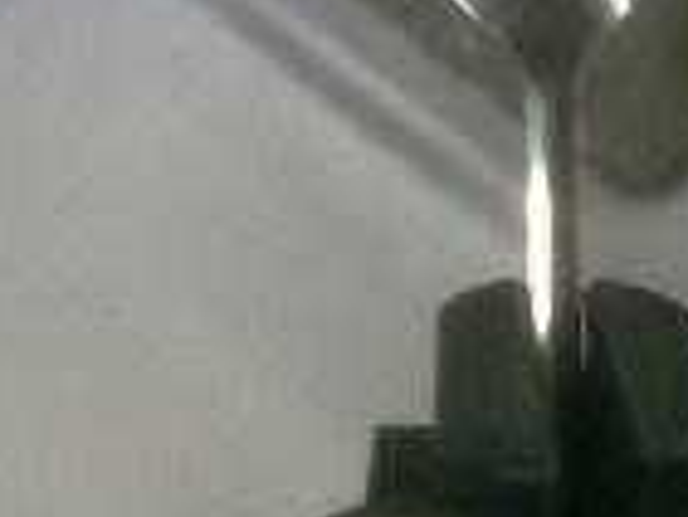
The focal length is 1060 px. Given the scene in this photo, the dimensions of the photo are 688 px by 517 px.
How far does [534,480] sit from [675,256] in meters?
0.15

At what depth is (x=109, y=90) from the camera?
25.6 centimetres

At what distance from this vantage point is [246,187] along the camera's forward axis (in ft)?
0.78

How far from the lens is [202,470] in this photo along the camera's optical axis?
208 mm

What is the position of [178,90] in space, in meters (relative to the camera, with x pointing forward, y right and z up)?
(0.253, -0.037, 0.039)

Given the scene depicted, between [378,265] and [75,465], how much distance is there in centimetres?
7.2

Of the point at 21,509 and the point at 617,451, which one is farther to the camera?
the point at 21,509

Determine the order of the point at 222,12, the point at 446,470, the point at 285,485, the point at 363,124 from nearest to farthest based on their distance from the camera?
the point at 446,470 → the point at 285,485 → the point at 363,124 → the point at 222,12

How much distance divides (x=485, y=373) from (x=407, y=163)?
15.2 centimetres

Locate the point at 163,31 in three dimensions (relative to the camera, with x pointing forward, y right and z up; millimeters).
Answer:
(262, -42, 54)

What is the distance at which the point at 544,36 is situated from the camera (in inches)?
3.67

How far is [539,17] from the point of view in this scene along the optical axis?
0.09 meters

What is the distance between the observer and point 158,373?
0.22 metres

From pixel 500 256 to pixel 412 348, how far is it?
27 millimetres

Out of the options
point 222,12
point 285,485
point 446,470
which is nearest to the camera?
point 446,470

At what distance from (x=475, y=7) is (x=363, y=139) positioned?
14.2 centimetres

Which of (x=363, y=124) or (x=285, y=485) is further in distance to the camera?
(x=363, y=124)

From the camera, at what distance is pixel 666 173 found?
21.0cm

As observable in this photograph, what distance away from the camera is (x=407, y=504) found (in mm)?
72

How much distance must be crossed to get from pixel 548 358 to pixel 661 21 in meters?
0.10

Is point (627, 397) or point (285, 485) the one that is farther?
point (285, 485)

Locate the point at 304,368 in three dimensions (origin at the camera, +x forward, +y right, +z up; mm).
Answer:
(214, -7, -22)

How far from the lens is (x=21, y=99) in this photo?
0.26 m
